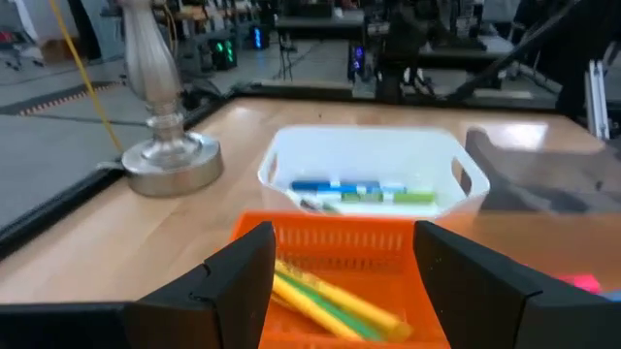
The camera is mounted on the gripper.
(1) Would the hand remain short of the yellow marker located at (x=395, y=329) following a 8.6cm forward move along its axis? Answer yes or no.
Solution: no
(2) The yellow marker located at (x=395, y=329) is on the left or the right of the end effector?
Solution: right
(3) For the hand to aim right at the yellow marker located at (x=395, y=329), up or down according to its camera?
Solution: down
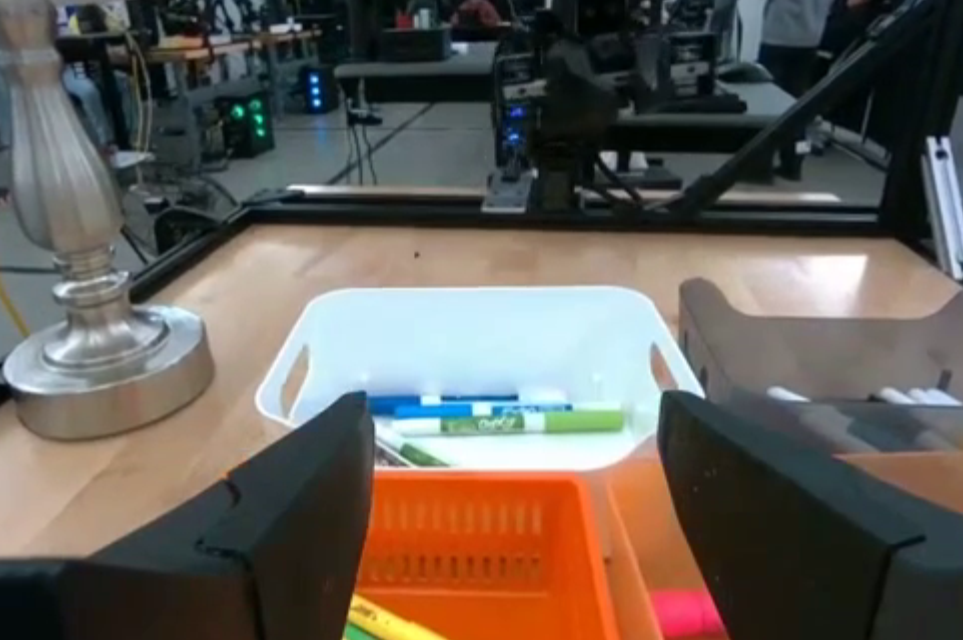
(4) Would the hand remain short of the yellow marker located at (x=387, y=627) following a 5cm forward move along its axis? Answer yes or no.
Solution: yes
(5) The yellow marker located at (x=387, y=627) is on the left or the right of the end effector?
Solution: left
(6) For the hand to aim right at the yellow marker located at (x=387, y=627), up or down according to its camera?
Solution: down
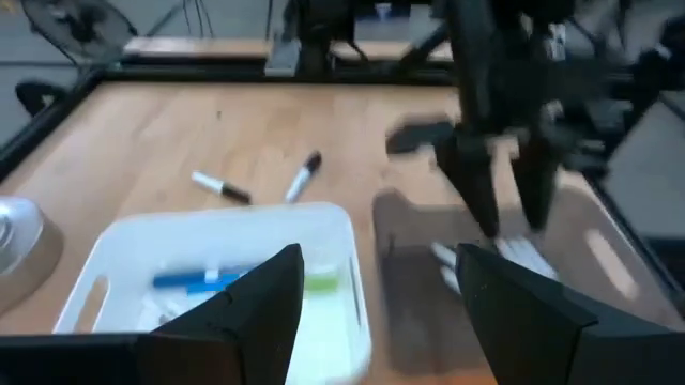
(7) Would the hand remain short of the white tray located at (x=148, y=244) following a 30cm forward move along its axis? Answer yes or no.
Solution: no
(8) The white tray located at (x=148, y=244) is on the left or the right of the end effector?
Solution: left
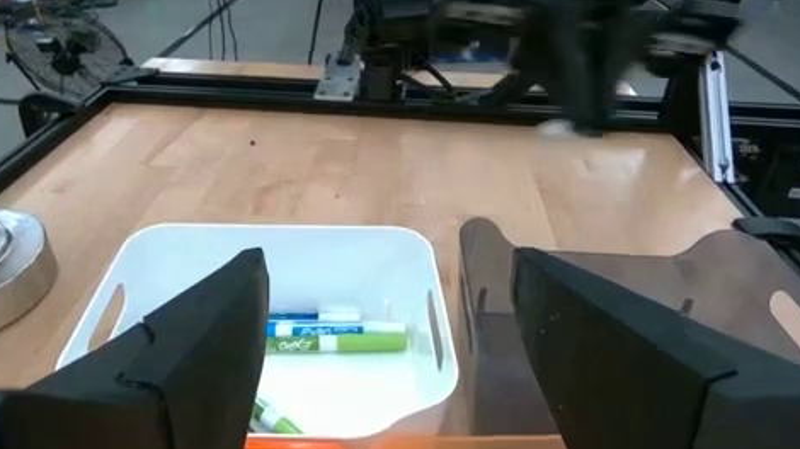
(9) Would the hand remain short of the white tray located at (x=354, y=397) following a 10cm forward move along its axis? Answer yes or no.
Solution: yes
